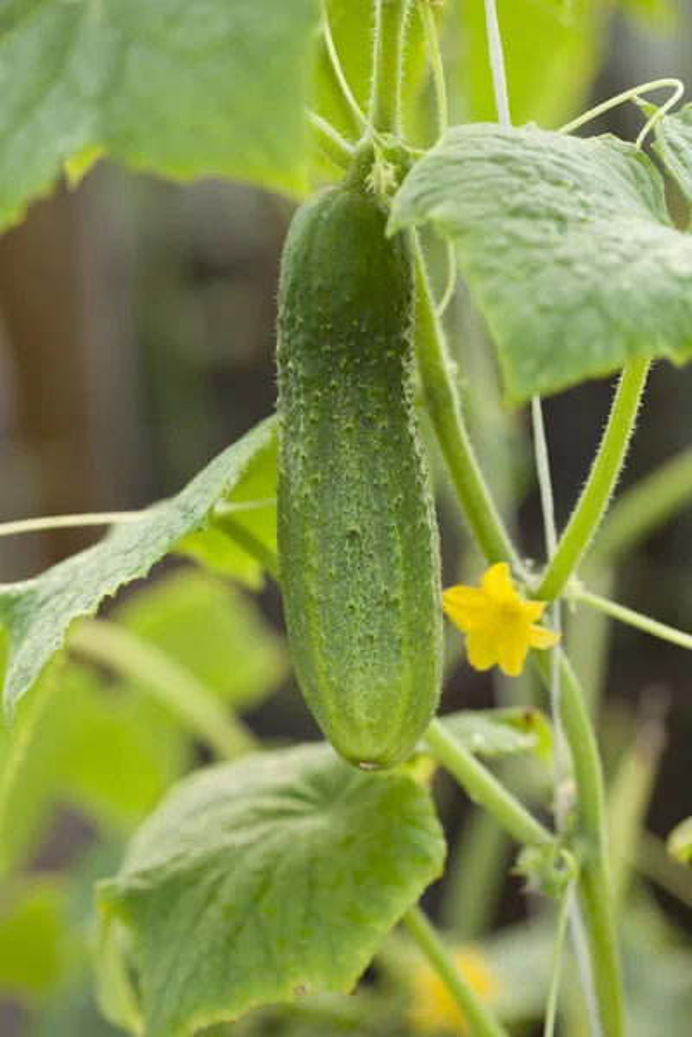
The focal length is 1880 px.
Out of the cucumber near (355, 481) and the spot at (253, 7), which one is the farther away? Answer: The cucumber near (355, 481)
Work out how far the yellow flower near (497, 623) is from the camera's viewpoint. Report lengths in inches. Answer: 19.1 inches
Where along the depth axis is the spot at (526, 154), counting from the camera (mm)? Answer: 408 millimetres
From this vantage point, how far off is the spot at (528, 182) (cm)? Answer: 40.3 centimetres
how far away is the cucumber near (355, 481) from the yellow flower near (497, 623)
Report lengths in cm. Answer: 5.7 centimetres
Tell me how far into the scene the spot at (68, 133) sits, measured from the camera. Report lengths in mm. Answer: 381 millimetres
